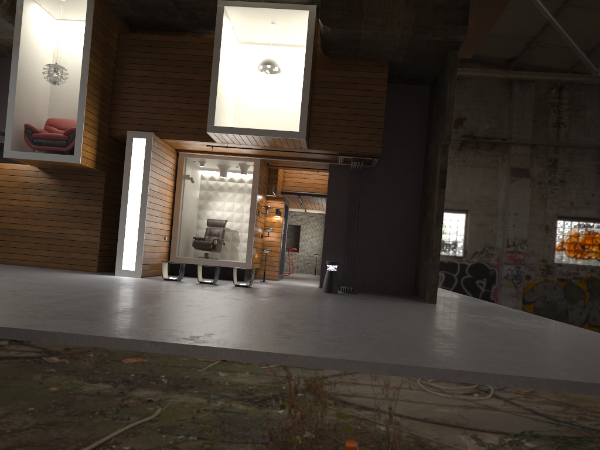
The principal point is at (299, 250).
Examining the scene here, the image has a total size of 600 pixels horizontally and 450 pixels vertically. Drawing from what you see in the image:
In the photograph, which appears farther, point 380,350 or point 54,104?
point 54,104

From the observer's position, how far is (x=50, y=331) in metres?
4.09

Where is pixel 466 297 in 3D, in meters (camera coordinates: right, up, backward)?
(4.36, -1.23, -13.62)

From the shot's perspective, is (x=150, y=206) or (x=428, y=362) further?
(x=150, y=206)

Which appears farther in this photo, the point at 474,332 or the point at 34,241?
the point at 34,241

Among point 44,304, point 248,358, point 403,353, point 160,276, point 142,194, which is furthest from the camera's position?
point 160,276

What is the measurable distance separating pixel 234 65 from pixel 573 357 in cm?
953

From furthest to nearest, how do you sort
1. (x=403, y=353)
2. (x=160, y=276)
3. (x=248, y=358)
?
(x=160, y=276) > (x=403, y=353) > (x=248, y=358)

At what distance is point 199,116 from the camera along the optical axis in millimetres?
11404

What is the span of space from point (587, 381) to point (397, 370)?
142 centimetres

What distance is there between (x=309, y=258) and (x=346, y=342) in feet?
56.8

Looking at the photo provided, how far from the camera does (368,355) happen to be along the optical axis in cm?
416

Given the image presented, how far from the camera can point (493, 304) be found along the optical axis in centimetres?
1170

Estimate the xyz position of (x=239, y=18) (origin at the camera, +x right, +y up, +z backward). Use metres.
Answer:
(-1.28, 4.91, -10.96)

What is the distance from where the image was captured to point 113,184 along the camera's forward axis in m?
12.0

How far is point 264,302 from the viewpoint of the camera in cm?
794

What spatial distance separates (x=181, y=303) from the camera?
6.83 m

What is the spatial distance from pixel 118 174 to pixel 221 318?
7806 millimetres

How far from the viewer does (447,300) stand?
12020 millimetres

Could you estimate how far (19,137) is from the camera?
1071 centimetres

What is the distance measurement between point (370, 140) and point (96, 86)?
5.84 m

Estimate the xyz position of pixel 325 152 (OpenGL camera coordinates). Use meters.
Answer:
(0.56, 2.17, -11.41)

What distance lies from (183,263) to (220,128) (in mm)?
2905
